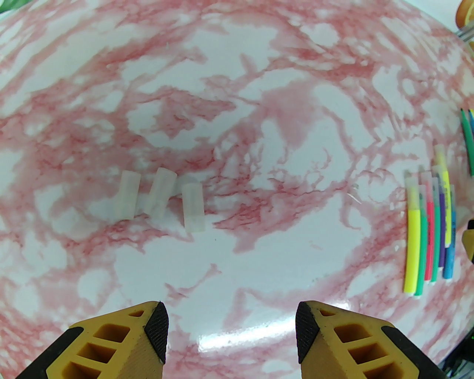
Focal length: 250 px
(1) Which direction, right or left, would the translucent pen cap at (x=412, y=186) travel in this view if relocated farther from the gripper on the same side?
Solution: Right
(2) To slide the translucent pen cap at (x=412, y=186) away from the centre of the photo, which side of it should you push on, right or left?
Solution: Left
